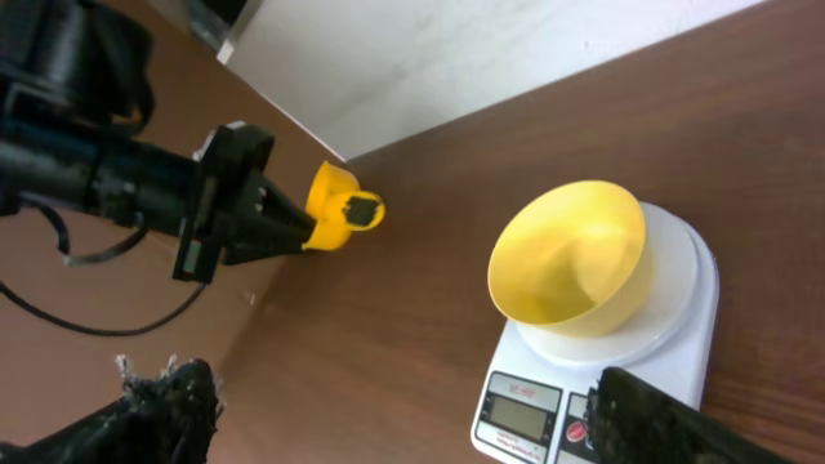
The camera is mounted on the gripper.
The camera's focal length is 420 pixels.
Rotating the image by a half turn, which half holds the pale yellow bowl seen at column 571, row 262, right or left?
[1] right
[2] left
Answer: [2]
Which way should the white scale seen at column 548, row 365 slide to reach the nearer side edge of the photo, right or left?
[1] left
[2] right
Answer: [2]
